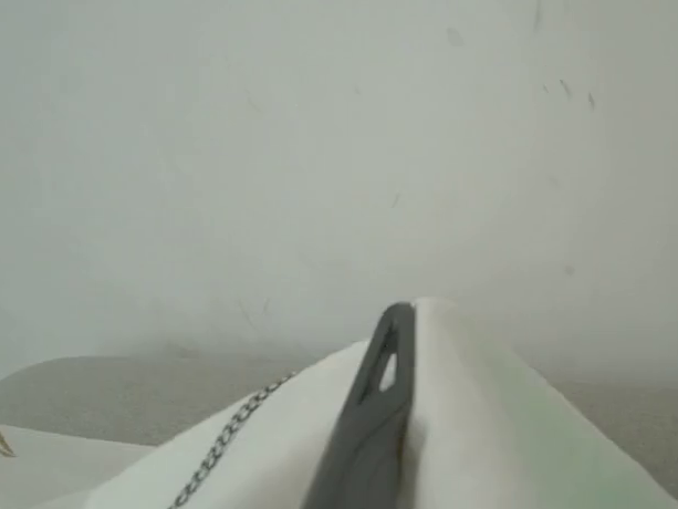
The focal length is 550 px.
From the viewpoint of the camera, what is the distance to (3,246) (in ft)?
2.686

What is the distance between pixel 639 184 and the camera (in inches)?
15.41

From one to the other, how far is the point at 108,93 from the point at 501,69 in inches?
15.62

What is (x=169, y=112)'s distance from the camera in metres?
0.558

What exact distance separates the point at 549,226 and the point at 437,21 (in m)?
0.188

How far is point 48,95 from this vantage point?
62.0 cm

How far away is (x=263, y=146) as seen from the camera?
1.739 feet

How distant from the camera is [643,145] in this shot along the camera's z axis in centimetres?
37.5

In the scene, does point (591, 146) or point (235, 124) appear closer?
point (591, 146)

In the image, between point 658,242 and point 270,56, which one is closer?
point 658,242

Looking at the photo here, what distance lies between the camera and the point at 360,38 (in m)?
0.430

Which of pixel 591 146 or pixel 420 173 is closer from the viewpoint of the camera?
pixel 591 146

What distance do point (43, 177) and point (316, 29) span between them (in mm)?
427

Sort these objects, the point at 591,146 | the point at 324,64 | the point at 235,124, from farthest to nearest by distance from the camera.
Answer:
the point at 235,124 > the point at 324,64 > the point at 591,146

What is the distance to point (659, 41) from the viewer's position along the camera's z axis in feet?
1.102

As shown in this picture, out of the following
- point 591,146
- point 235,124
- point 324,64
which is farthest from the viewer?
point 235,124

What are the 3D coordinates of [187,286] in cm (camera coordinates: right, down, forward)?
(-18.3, 3.9, 69.9)

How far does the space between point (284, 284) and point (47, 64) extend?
0.330m

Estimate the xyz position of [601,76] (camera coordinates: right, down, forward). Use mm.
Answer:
(184, -126, 364)

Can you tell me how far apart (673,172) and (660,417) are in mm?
178

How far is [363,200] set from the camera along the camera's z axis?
0.514m

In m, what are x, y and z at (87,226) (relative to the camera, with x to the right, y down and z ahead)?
(-0.306, -0.035, 0.716)

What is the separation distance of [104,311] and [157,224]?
223 mm
